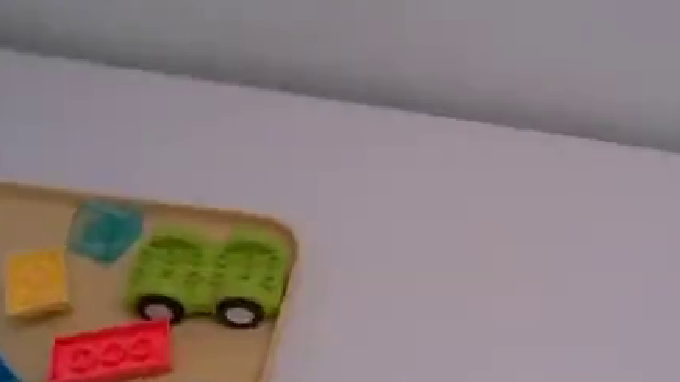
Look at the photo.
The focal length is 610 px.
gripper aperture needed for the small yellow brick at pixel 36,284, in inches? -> Approx. 1.4 inches
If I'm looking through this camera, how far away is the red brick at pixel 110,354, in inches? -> Approx. 13.9 inches
